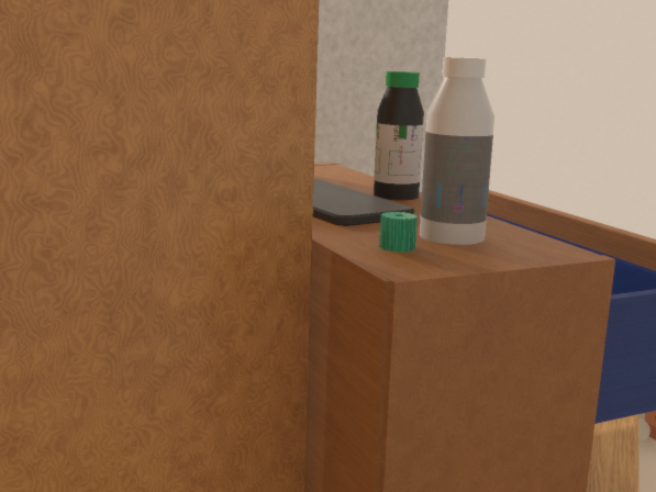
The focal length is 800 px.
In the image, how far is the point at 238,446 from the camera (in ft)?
1.779

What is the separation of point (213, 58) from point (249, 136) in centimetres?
5.5

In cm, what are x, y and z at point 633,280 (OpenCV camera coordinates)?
(25.6, 2.9, 66.5)

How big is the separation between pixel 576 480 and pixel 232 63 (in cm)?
38.0

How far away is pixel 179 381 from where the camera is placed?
49.5cm

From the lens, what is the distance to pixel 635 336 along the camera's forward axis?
0.594 m

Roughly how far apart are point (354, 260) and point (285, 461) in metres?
0.167

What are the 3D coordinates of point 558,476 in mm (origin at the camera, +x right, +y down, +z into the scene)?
(165, 164, 566)

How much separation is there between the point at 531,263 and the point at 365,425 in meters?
0.152

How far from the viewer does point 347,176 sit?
84.3 centimetres

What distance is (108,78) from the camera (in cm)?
42.0

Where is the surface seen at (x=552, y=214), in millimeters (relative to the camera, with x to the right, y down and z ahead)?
(216, -30, 763)

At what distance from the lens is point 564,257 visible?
541 millimetres

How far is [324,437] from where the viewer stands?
0.573m

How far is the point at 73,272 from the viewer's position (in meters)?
0.429

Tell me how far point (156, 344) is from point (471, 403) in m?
0.204

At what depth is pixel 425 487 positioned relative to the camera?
0.516m
